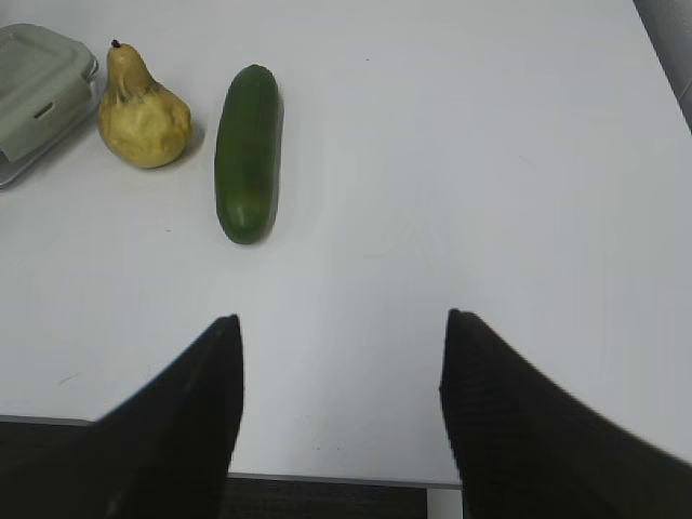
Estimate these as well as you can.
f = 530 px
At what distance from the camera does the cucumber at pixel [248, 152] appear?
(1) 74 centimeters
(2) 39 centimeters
2

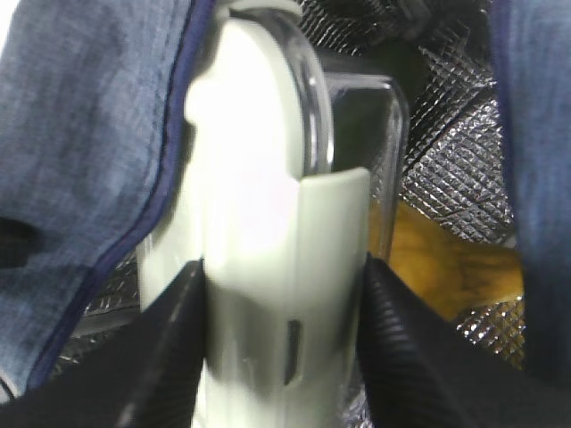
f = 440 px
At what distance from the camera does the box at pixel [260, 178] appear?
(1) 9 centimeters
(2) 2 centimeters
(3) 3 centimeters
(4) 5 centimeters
1

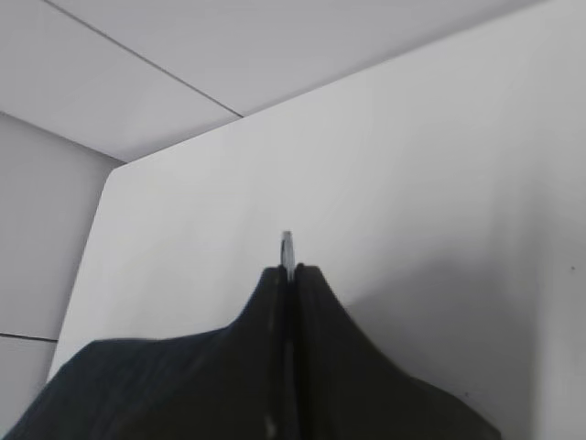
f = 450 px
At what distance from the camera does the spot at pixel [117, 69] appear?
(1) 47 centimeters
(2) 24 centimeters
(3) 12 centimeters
1

